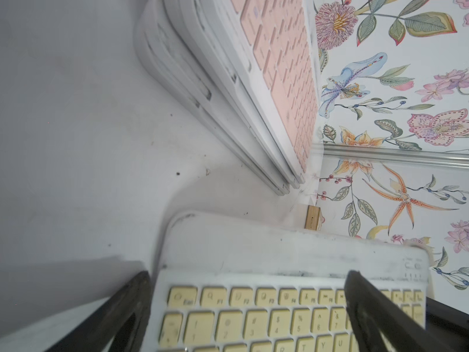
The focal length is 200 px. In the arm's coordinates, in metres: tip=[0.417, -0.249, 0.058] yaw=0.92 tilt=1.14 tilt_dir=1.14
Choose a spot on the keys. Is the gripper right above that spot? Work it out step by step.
Keys: pixel (256, 326)
Going straight down, the gripper lands at: (199, 263)
Offset right in the picture ≈ 0.018 m
Offset up in the picture ≈ -0.049 m
Picture right, in the arm's axes = (cos(yaw), sin(yaw)) = (cos(0.92), sin(0.92)) = (0.606, 0.796)
Picture up, in the arm's axes = (-sin(yaw), cos(yaw)) = (-0.796, 0.606)
Move = offset right × picture right + offset up × picture up = 0.018 × (0.606, 0.796) + (-0.049) × (-0.796, 0.606) = (0.050, -0.015) m
New position = tip + move = (0.417, -0.249) + (0.050, -0.015) = (0.467, -0.264) m
Length of the move = √(0.050² + (-0.015)²) = 0.052 m
Lined up (within 0.02 m)? 0.052 ≥ 0.02, so no
